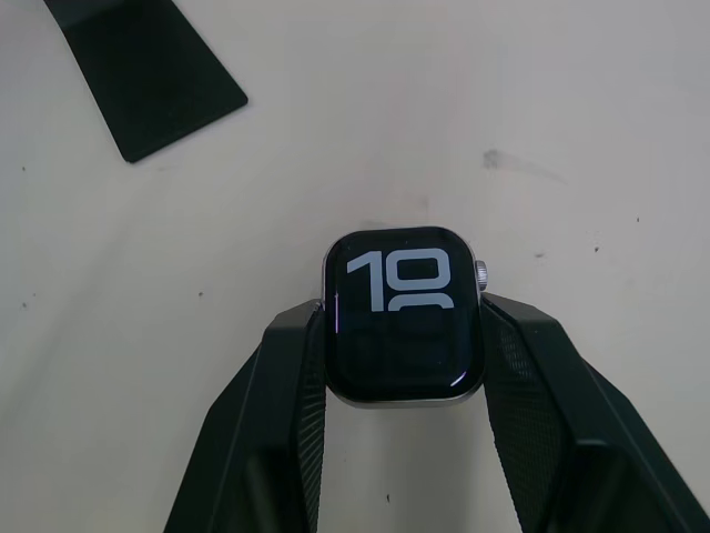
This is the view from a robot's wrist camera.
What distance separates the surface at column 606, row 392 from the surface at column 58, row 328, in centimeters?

16.3

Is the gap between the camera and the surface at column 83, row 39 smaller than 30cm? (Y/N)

Y

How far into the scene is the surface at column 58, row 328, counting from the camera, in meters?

0.150

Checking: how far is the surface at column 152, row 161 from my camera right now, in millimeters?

182

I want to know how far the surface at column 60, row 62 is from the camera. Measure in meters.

0.213

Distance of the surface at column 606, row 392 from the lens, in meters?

0.063

